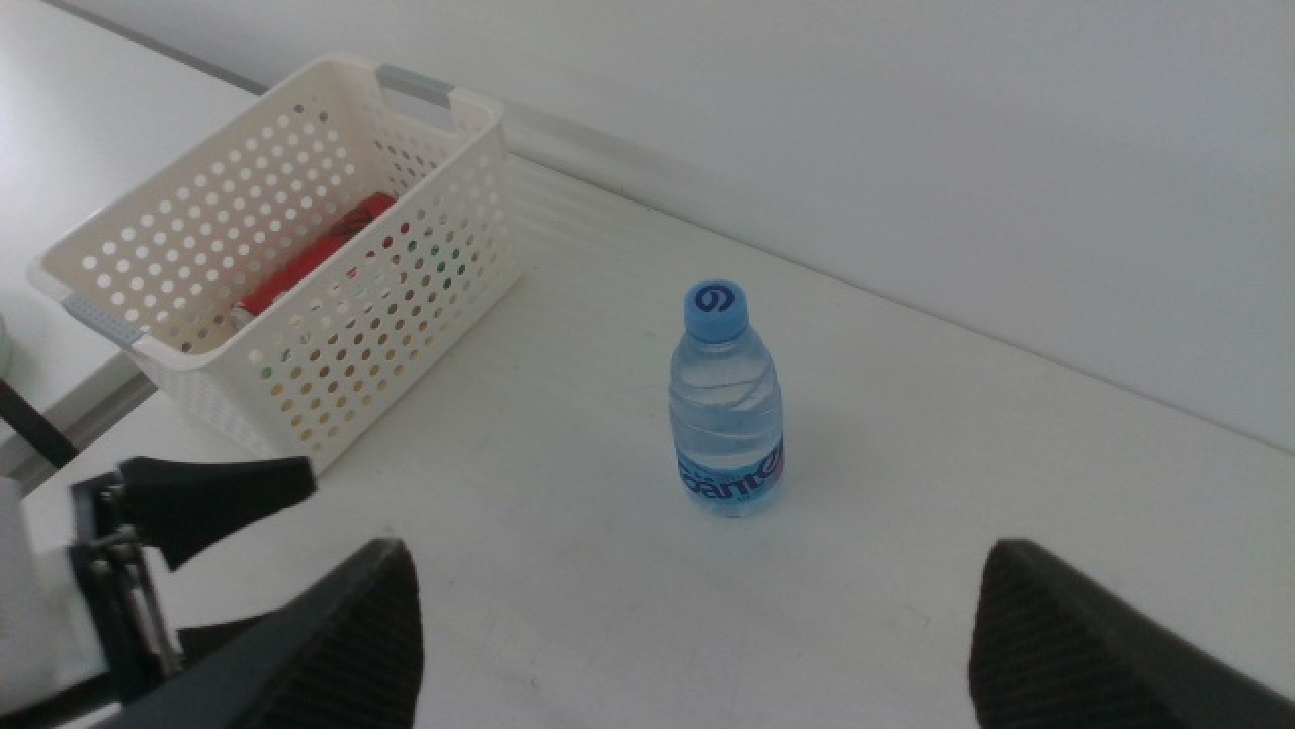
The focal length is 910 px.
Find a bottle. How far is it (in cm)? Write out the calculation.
Location: (725, 395)
Edge pixels: (670, 397), (780, 397)
Span in the image = 780 - 670 = 110 px
Actual span ≈ 5.8 cm
Depth = focal length · actual span / span in the image = 910 · 5.8 / 110 = 48.0 cm
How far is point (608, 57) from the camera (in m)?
0.668
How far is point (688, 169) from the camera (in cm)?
69.9
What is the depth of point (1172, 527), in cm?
53.0
